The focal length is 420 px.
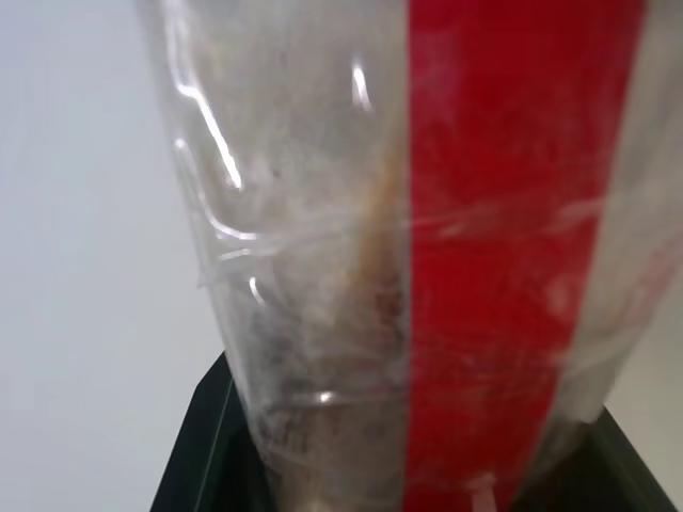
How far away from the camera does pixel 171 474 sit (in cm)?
5.8

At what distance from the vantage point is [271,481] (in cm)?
6.9

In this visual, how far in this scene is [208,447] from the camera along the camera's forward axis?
0.060 metres

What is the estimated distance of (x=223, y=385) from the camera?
0.225ft

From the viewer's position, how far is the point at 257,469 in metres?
0.065

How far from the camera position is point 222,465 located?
59 millimetres

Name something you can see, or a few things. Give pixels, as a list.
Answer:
- bottle (428, 268)
